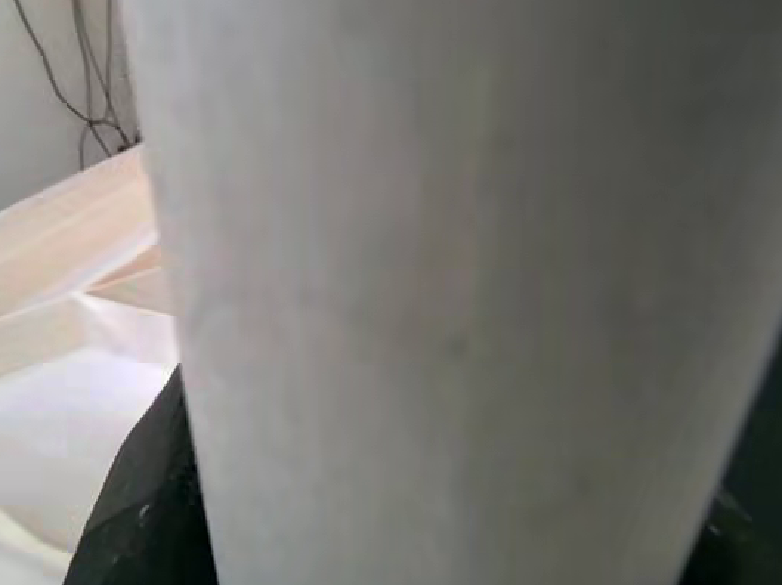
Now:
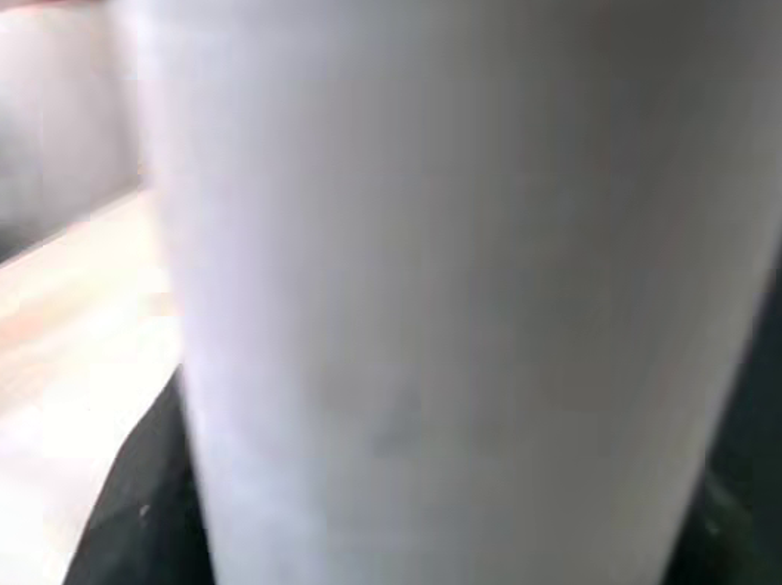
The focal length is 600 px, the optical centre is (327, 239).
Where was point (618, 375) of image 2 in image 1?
out of view
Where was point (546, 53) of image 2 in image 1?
out of view
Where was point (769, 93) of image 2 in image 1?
out of view
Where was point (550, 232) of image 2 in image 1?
out of view
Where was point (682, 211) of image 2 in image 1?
out of view
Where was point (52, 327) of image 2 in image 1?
[3, 305]
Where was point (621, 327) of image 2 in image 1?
out of view
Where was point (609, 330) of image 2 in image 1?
out of view
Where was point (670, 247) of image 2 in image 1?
out of view
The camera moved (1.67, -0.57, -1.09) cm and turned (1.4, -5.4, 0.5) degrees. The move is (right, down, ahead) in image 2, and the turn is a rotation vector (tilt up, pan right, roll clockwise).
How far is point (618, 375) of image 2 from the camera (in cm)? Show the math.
Same point in image 1: out of view, so can't triangulate
Depth by eye ≈ 5.2 cm
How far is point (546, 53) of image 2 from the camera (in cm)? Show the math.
Same point in image 1: out of view, so can't triangulate
Depth by eye ≈ 4.0 cm
